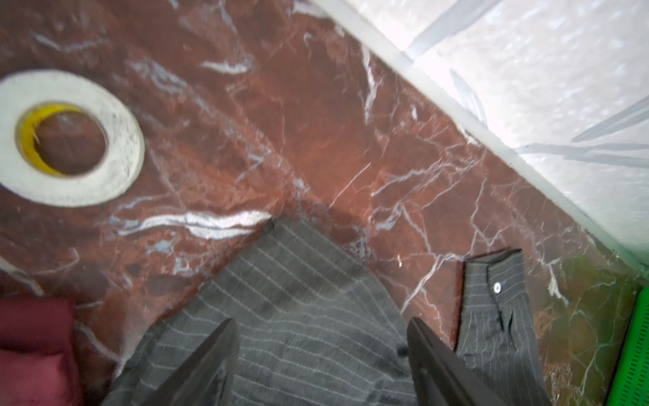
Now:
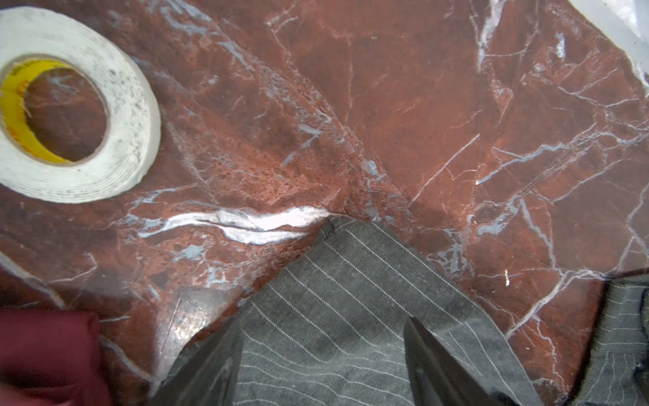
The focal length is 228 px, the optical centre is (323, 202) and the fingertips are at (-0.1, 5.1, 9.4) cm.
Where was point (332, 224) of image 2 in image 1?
[272, 222]
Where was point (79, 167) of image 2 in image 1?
[78, 180]
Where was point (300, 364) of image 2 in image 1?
[248, 325]
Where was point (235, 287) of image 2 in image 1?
[197, 274]
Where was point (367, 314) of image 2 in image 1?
[296, 281]
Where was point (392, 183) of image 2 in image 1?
[315, 194]
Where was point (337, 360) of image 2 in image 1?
[276, 318]
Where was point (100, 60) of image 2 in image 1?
[105, 107]
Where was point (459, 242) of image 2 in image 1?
[364, 235]
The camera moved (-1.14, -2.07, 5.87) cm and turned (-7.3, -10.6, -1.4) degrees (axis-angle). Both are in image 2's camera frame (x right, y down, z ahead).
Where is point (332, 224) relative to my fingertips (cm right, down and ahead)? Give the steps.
In image 1: (272, 222)
Lens distortion: small
Corrected for the turn = (272, 222) rotated by (7.3, 10.6, 1.4) degrees = (315, 192)
Shift in y = 192 − 224 = -32 px
Pixels from centre = 192 − 202 = -10 px
Depth = (focal length × move down − pixels from centre × move ahead) / shift = (228 × (-2.07) − (-10) × 5.87) / (-32) = (-471.96 − (-58.7)) / (-32) = -413.26 / (-32) = 12.9 cm
Right of the camera = (x − centre x) × depth / focal length = (332 − 323) × 12.9 / 228 = 0.5 cm
Down from the camera = (y − centre y) × depth / focal length = (224 − 202) × 12.9 / 228 = 1.2 cm
Offset = (right, down, depth) − fingertips = (0.5, 1.2, 12.9) − (-0.1, 5.1, 9.4) = (0.6, -3.9, 3.5) cm
Between the fingers? no
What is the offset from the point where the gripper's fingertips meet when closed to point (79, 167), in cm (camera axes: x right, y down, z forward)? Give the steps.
In image 1: (78, 180)
Lens distortion: small
Corrected for the turn = (78, 180) rotated by (7.3, 10.6, 1.4) degrees = (152, 151)
Shift in x = 152 − 79 = 73 px
Pixels from centre = 152 − 323 = -171 px
Depth = (focal length × move right − pixels from centre × move ahead) / shift = (228 × (-1.14) − (-171) × 5.87) / 73 = (-259.92 − (-1003.77)) / 73 = 743.85 / 73 = 10.2 cm
Right of the camera ≈ -10.9 cm
Down from the camera ≈ -1.4 cm
Offset = (right, down, depth) − fingertips = (-10.9, -1.4, 10.2) − (-0.1, 5.1, 9.4) = (-10.8, -6.5, 0.8) cm
Between the fingers? no
